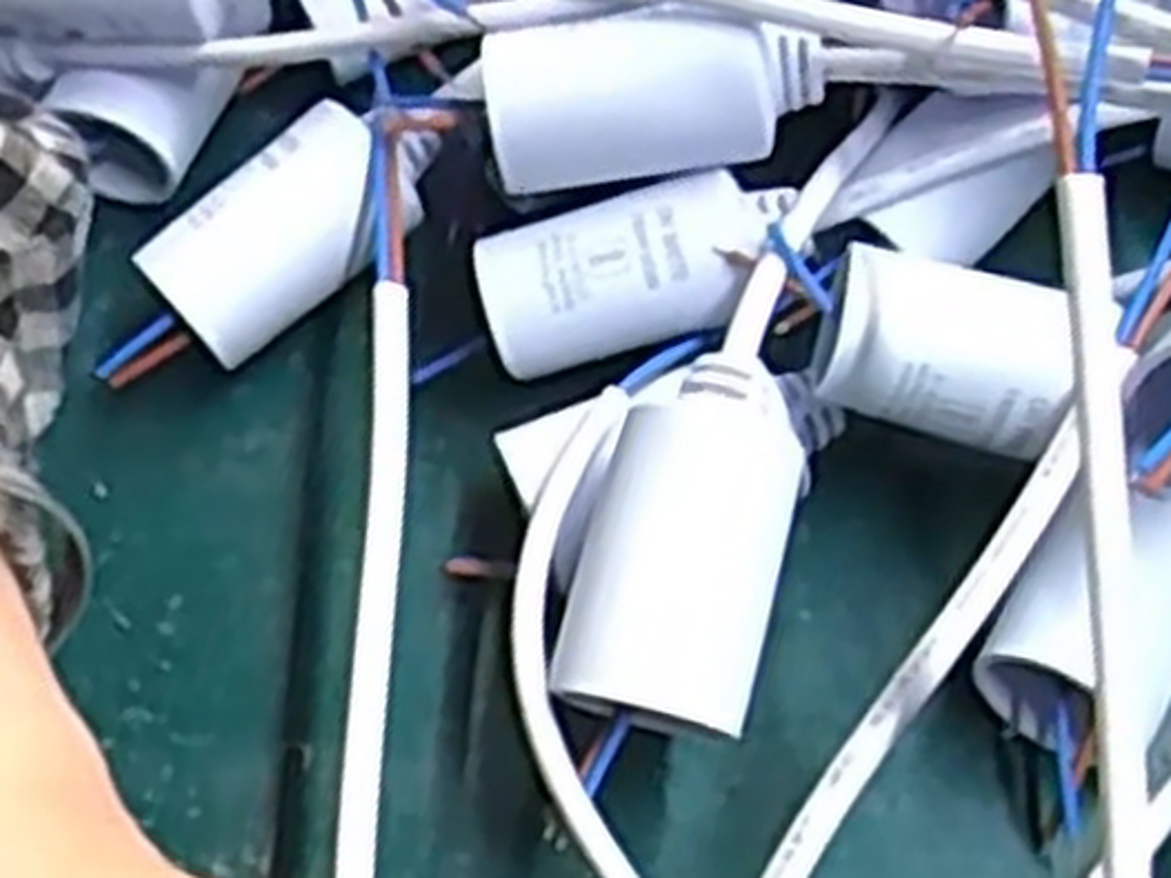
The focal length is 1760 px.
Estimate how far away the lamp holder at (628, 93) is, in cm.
27.2
